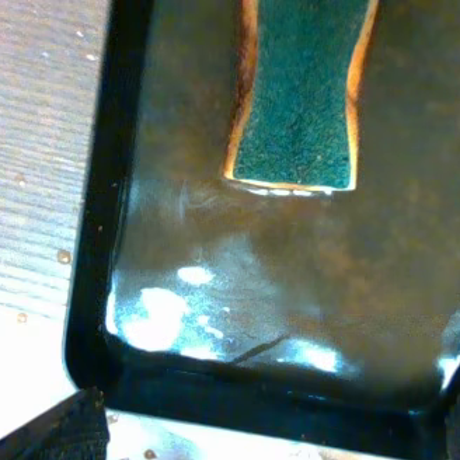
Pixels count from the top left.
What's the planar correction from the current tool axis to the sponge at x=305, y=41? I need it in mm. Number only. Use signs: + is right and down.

10, -69

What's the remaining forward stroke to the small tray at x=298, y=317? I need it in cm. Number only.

11.7

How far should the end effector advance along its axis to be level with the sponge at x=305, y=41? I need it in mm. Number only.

112

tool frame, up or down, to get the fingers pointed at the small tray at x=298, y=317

down

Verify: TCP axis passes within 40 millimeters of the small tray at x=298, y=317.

No

